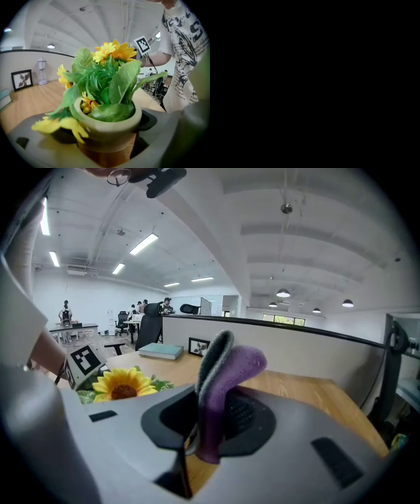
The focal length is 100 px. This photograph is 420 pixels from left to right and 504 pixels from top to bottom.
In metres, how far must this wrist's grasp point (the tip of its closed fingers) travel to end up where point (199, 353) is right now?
0.517

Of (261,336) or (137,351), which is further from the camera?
(137,351)

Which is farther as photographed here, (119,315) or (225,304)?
(225,304)

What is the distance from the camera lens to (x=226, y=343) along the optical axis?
8.3cm

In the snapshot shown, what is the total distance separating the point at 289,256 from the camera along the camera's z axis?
2332mm

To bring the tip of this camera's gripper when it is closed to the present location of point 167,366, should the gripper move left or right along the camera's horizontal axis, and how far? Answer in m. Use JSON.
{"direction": "left", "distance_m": 0.201}

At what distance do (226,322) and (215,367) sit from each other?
0.486 metres

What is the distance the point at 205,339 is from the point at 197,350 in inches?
3.25

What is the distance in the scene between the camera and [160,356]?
52.9 cm

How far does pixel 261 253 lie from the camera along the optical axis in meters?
2.612

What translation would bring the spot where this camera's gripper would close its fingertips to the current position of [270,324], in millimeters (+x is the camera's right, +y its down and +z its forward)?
(317, -97, 347)

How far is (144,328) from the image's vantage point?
3.384 ft

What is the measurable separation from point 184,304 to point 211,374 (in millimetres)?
1388

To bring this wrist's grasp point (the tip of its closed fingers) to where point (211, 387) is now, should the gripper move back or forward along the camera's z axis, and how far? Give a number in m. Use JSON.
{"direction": "back", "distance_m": 0.032}

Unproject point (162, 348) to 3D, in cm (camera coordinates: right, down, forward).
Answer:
(-30.6, 9.6, 59.0)

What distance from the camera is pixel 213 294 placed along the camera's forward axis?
5074 millimetres

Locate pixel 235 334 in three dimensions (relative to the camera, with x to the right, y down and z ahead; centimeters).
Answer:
(14.1, 0.3, 53.2)

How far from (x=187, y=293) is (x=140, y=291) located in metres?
2.719

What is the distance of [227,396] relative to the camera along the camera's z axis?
0.076 m

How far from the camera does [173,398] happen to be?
0.065 meters

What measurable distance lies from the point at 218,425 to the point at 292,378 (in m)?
0.524

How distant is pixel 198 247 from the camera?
9.261ft

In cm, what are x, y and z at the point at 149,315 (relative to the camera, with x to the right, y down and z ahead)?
(-69.0, -21.3, 102.9)

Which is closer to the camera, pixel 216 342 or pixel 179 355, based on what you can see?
pixel 216 342

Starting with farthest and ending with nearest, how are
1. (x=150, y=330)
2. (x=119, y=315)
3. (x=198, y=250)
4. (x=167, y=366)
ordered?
(x=119, y=315) > (x=198, y=250) > (x=150, y=330) > (x=167, y=366)

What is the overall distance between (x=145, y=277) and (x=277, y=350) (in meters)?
6.561

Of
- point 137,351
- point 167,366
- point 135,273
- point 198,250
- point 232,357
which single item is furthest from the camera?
point 135,273
